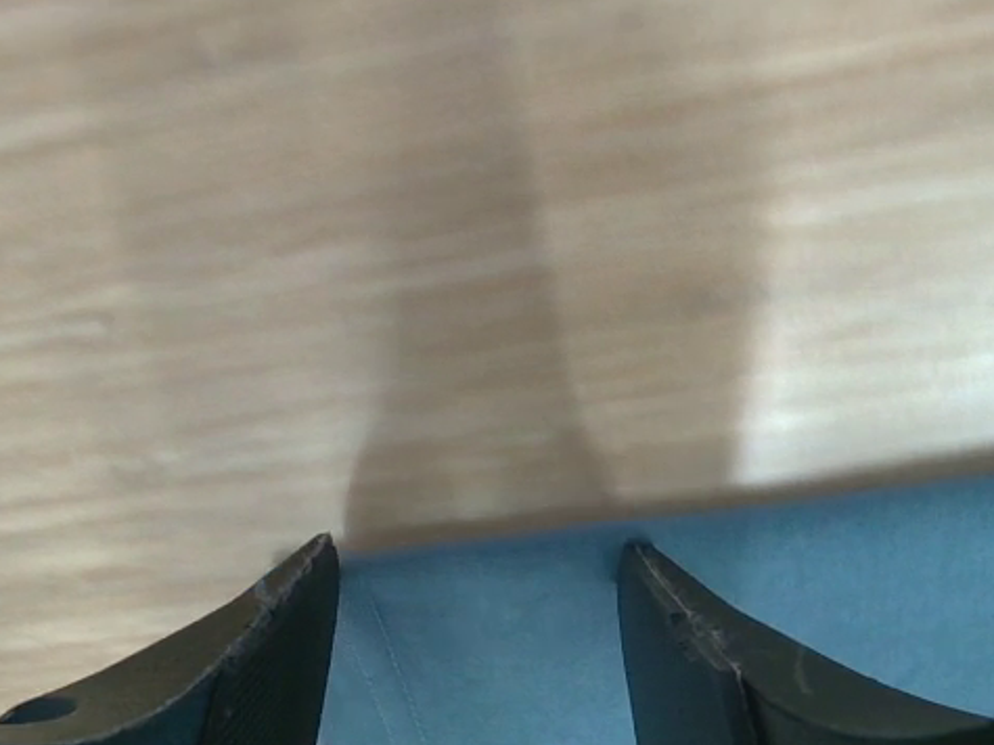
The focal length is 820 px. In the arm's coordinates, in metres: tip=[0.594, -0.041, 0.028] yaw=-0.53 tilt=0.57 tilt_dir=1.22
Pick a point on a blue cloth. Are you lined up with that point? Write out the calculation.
Blue cloth: pixel (480, 737)
Going straight down, the gripper lands at: (488, 541)
Error right in the image ≈ -0.002 m
Error up in the image ≈ -0.046 m
Image right, in the arm's axes = (cos(yaw), sin(yaw)) = (cos(-0.53), sin(-0.53)) = (0.863, -0.506)
Image up, in the arm's axes = (-sin(yaw), cos(yaw)) = (0.506, 0.863)
Move = error right × image right + error up × image up = -0.002 × (0.863, -0.506) + (-0.046) × (0.506, 0.863) = (-0.025, -0.039) m
New position = tip + move = (0.594, -0.041) + (-0.025, -0.039) = (0.569, -0.080) m
Distance to move = √((-0.025)² + (-0.039)²) = 0.046 m
Lined up (within 0.02 m)? 0.046 ≥ 0.02, so no
